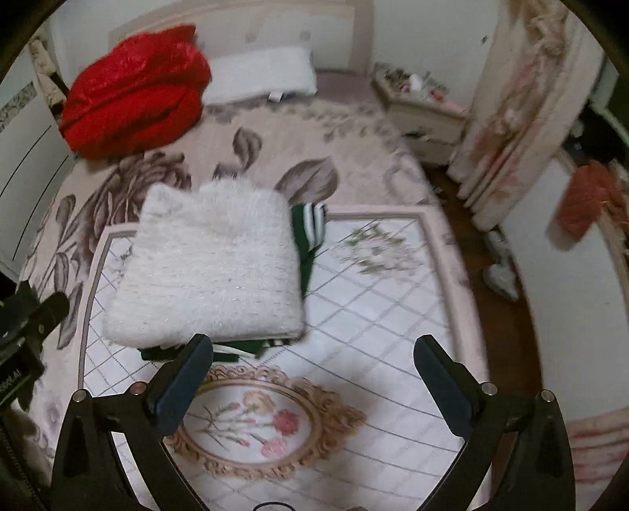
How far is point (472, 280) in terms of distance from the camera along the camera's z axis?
952 mm

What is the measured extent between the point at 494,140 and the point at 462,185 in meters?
0.378

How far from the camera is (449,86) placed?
92.1 centimetres

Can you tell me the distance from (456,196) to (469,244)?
32.7 cm

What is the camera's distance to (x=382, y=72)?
0.904 meters

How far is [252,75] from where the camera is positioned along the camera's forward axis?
2.272 ft

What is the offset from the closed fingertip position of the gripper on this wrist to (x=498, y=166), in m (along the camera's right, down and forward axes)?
(0.906, -0.549, 0.725)

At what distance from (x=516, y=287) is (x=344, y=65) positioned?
141.5cm

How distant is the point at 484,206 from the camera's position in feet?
3.384

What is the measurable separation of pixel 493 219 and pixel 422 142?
556 millimetres

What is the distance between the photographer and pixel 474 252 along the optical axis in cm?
102.4

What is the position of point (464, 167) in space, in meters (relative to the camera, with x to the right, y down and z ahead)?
(0.877, -0.603, 1.137)

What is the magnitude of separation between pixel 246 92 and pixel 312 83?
0.251 metres

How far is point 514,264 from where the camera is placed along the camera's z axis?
95.6 cm

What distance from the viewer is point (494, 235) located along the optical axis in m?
1.025

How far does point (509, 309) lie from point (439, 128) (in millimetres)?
982

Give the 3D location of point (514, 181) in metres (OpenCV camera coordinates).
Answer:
(0.929, -0.412, 0.783)

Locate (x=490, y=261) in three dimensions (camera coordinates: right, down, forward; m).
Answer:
(0.906, -0.036, 1.011)

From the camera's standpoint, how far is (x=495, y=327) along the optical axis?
2.776 ft
